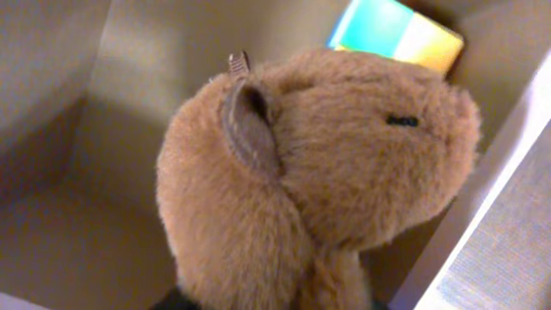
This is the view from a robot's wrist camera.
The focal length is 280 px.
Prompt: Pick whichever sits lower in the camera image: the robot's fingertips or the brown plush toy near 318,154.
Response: the robot's fingertips

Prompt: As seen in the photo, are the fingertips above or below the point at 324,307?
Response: above

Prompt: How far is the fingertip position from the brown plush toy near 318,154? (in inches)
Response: 1.8 inches

